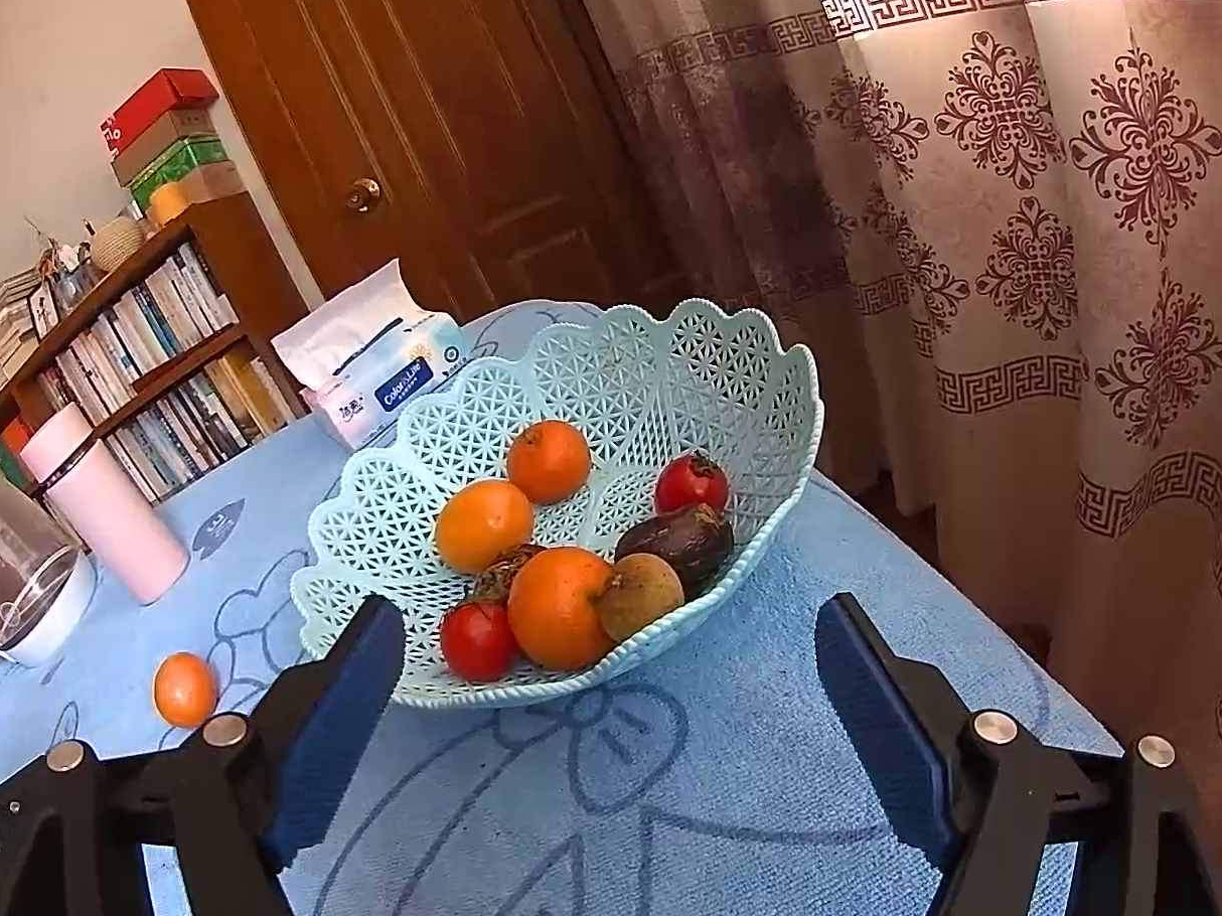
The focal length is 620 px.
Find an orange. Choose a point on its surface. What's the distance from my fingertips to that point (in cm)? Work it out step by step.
Where the fingertips would meet: pixel (610, 610), depth ≈ 12.9 cm
Orange: pixel (485, 518), depth ≈ 24.6 cm
Ahead = object depth - fingertip depth = 24.6 - 12.9 = 11.7 cm
Right of the fingertips ≈ -4.9 cm
Down from the fingertips ≈ -0.5 cm
Distance = sqrt(ahead^2 + right^2 + down^2) = sqrt(11.7^2 + (-4.9)^2 + (-0.5)^2) = 12.7 cm
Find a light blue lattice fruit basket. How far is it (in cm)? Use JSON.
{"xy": [652, 392], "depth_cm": 29.8}
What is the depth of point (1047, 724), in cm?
12.0
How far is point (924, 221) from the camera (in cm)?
49.9
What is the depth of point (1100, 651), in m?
0.443
